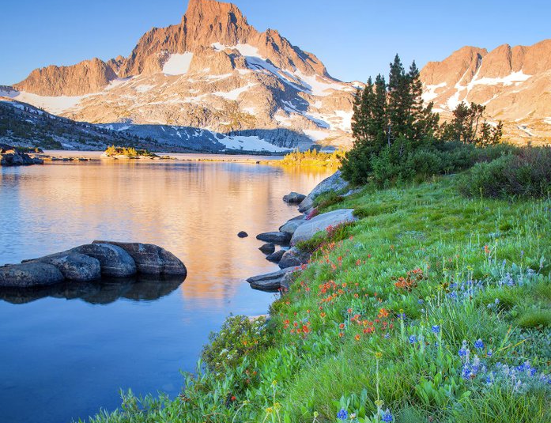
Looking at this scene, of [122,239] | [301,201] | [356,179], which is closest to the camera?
[122,239]

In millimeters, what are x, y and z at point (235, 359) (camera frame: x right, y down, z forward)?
(-896, 3279, 8778)

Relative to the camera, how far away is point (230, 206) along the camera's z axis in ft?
156

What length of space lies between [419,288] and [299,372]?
8.88 feet

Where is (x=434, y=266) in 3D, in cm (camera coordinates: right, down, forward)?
(327, 114, 826)

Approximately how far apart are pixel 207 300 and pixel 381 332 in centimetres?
1334

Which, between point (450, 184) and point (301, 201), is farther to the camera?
point (301, 201)

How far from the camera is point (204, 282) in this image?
20.3 m

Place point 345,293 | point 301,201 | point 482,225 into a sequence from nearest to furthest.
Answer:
point 345,293 < point 482,225 < point 301,201

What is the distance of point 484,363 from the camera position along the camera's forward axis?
3.88 meters

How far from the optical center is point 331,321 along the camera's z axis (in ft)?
23.2

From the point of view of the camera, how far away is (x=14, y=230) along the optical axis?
30816 millimetres

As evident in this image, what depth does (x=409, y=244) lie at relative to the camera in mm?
11119

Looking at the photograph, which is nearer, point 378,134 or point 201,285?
point 201,285

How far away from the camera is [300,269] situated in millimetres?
15258

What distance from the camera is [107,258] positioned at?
20.6 metres

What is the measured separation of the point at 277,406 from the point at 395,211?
15.5 metres

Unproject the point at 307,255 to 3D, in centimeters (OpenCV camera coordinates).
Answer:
(157, 216, 1940)

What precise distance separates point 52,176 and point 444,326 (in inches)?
3290

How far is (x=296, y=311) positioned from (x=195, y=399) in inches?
163

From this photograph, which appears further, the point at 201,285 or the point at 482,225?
the point at 201,285

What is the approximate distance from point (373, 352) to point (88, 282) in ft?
60.1

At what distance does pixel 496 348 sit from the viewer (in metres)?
4.35
